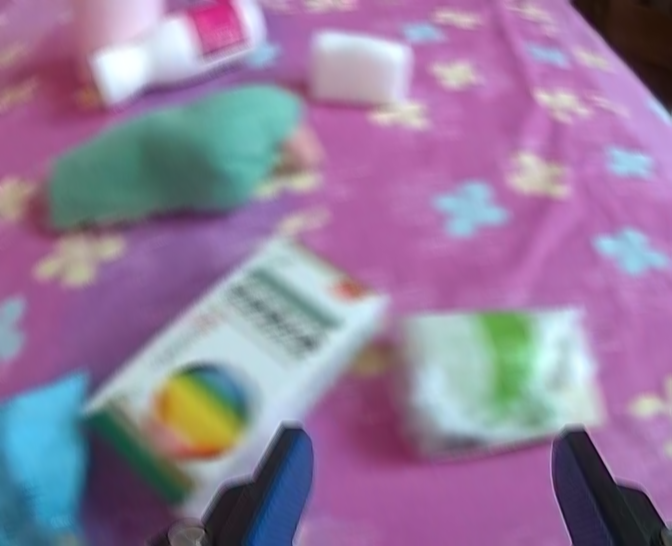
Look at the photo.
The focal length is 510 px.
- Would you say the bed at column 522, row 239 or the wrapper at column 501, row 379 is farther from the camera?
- the bed
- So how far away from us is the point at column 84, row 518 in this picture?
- 156 mm
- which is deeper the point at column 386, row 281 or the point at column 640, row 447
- the point at column 386, row 281
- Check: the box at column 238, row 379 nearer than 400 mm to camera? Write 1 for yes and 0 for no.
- 1
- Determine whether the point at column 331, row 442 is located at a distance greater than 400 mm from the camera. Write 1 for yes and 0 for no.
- 0
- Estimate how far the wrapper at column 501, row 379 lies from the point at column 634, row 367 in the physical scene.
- 79 mm
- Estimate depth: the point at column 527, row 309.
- 221 mm
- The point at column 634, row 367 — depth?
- 203 mm
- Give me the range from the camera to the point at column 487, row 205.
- 264 mm
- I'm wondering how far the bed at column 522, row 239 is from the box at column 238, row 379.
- 161 mm
